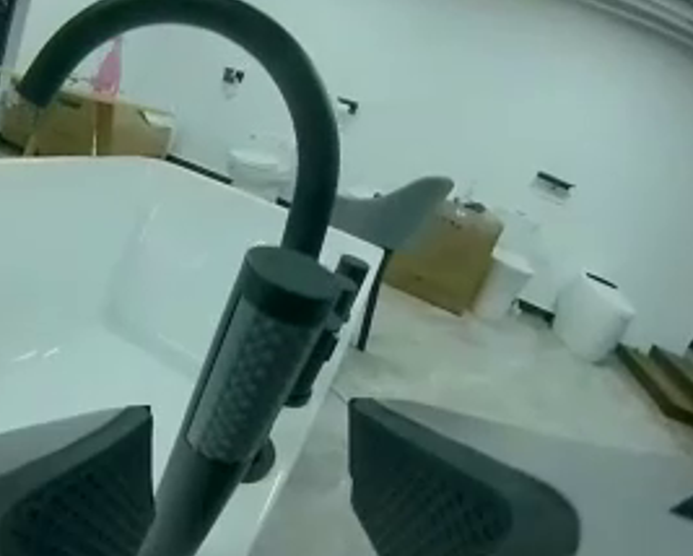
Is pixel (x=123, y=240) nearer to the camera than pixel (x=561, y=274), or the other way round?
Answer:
pixel (x=123, y=240)
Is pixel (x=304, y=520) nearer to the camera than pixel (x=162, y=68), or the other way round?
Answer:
pixel (x=304, y=520)
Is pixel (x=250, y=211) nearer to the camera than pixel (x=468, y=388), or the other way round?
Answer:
pixel (x=250, y=211)
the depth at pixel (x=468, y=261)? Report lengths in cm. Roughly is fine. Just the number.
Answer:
240
